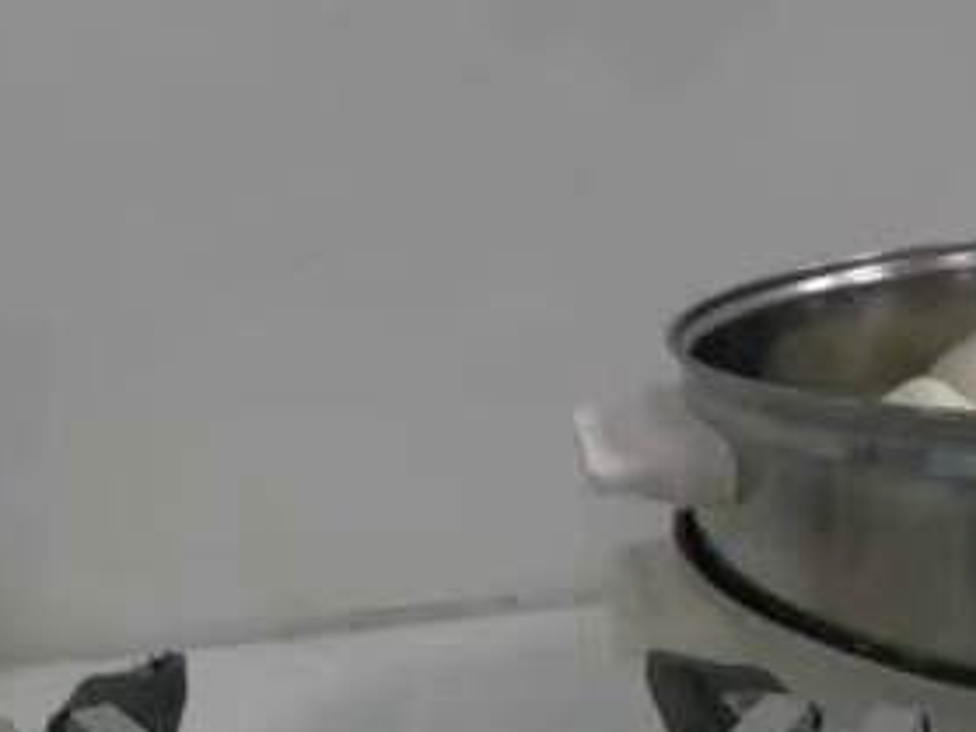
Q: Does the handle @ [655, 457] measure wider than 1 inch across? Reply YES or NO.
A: YES
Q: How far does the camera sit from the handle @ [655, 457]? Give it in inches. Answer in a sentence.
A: The camera is 14.3 inches from the handle @ [655, 457].
